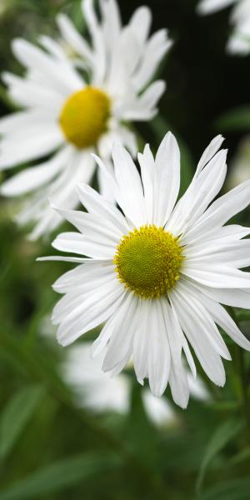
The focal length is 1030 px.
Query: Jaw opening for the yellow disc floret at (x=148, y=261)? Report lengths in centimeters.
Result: 1.8 centimeters.
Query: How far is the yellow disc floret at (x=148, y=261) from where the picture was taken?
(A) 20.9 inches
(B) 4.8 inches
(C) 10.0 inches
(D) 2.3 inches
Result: C
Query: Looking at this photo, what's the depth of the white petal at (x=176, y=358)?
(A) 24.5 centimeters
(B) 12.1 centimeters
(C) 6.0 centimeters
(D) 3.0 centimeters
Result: A
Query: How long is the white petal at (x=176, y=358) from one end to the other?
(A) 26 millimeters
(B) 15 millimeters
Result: A
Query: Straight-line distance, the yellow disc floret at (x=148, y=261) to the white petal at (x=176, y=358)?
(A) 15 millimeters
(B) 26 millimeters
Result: B
